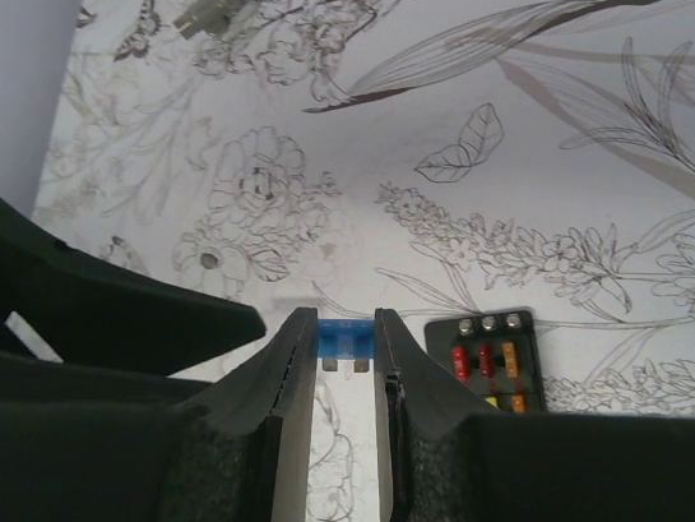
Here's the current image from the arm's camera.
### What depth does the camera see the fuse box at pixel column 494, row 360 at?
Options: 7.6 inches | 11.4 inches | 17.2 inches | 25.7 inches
11.4 inches

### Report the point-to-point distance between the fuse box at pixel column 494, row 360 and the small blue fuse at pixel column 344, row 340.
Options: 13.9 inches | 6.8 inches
6.8 inches

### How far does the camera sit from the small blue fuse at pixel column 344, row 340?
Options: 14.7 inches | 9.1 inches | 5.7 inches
5.7 inches

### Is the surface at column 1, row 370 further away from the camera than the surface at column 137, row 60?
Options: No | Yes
No

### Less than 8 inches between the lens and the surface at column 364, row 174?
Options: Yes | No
No

